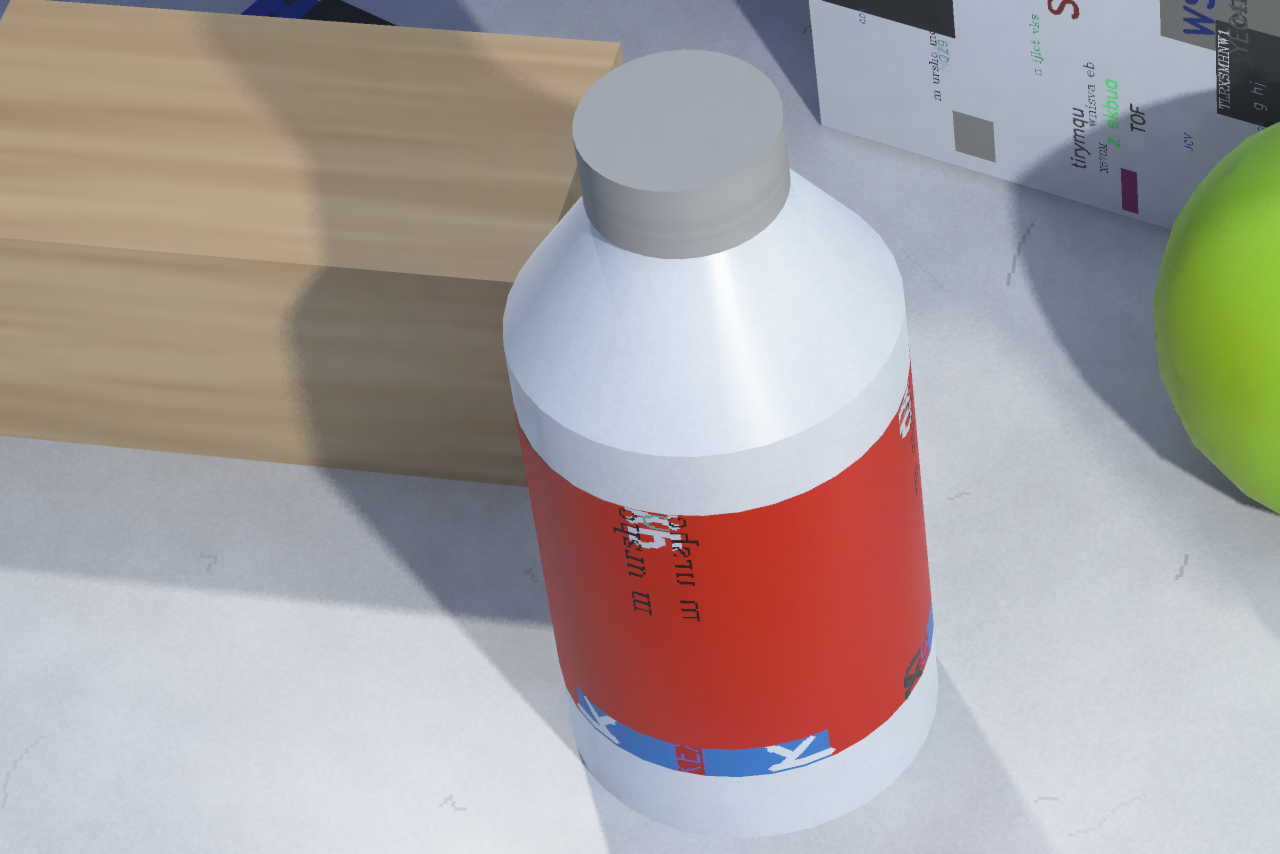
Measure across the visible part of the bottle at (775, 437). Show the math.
True span ≈ 5.8 cm
Endpoints: (524, 463), (915, 424)
Span in pixels = √((915 - 524)² + (463 - 424)²) = 393 px
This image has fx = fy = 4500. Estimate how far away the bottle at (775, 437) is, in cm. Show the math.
Distance = focal length · true span / span in pixels = 4500 · 5.8 / 393 = 66.4 cm
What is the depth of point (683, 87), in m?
0.641
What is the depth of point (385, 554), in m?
0.755
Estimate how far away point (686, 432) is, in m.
0.642
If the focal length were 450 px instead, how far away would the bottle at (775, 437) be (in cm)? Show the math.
Distance = focal length · true span / span in pixels = 450 · 5.8 / 393 = 6.6 cm
